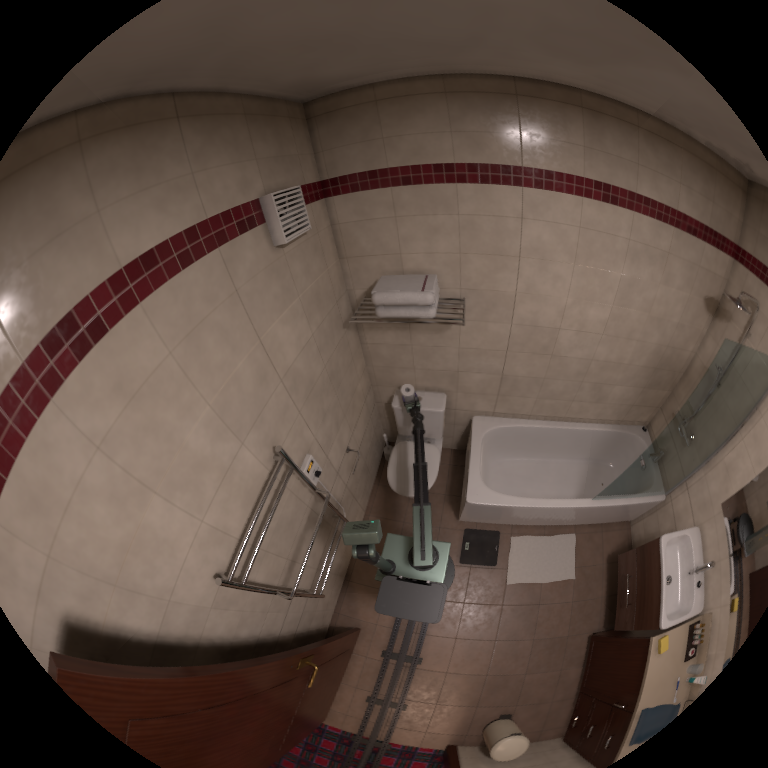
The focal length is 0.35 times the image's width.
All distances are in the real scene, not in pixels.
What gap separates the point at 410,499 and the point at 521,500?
0.980 m

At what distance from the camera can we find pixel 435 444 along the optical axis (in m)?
2.031

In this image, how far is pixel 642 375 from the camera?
1.256m

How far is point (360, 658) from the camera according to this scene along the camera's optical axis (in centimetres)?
121.3

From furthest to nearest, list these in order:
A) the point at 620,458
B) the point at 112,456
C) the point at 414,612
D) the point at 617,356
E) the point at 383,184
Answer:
1. the point at 620,458
2. the point at 617,356
3. the point at 383,184
4. the point at 414,612
5. the point at 112,456

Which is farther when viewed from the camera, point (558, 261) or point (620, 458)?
point (620, 458)

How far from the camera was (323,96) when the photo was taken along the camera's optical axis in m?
0.681

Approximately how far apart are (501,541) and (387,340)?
178.2 cm

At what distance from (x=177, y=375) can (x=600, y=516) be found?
2.599 m

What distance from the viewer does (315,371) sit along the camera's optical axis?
4.074 feet

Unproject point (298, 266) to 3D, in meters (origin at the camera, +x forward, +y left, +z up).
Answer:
(1.010, 0.359, 0.493)

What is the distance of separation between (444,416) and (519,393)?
575 millimetres

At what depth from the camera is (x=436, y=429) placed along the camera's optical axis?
1.951m

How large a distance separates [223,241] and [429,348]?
1.300 meters

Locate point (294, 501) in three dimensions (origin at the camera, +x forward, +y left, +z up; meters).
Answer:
(1.103, 0.412, -0.541)

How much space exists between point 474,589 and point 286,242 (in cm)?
238.5

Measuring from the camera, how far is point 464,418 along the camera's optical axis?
2060mm

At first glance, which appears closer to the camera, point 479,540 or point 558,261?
point 558,261

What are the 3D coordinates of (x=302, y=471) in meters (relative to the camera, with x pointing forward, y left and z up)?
(1.031, 0.337, -0.362)

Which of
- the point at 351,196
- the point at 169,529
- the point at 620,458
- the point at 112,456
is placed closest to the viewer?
the point at 112,456

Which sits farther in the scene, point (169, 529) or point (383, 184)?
point (383, 184)

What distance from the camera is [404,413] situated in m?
1.899

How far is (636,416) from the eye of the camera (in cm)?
151.0
